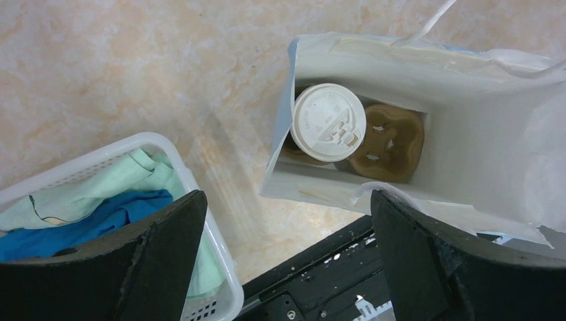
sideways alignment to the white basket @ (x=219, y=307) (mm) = left 92
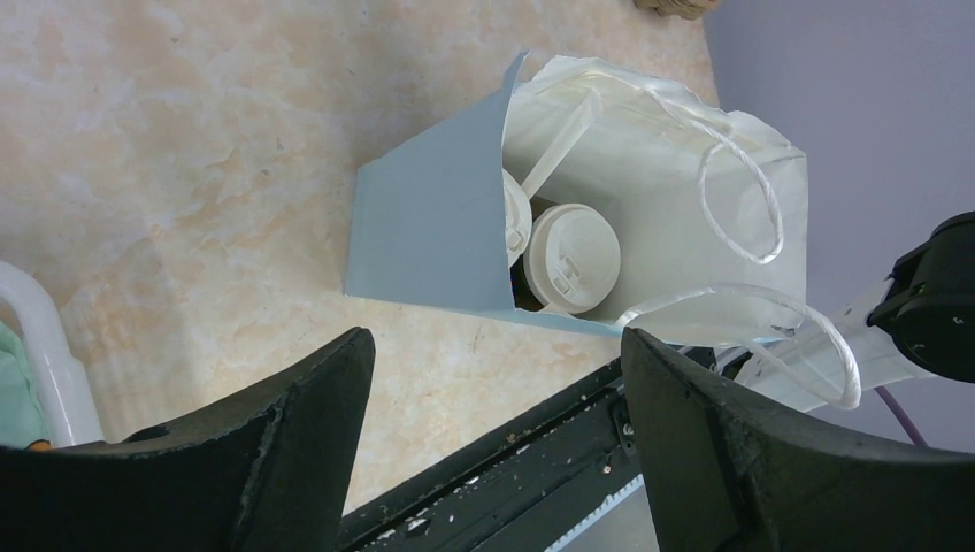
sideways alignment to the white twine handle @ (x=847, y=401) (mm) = right 273
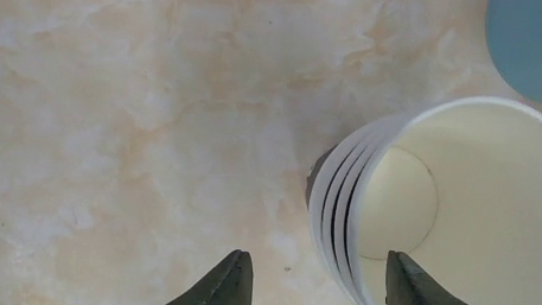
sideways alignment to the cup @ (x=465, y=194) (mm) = right 86
